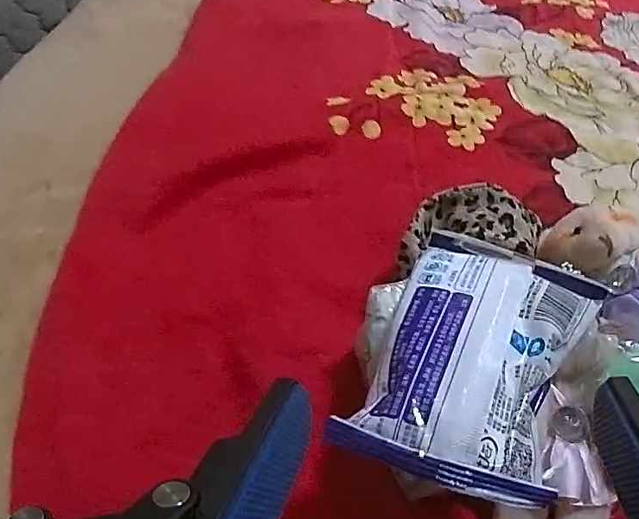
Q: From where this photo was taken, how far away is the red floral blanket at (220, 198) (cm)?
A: 30.6
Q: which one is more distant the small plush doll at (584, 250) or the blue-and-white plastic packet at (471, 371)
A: small plush doll
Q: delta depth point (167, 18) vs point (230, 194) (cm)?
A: 17.9
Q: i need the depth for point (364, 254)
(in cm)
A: 27.2
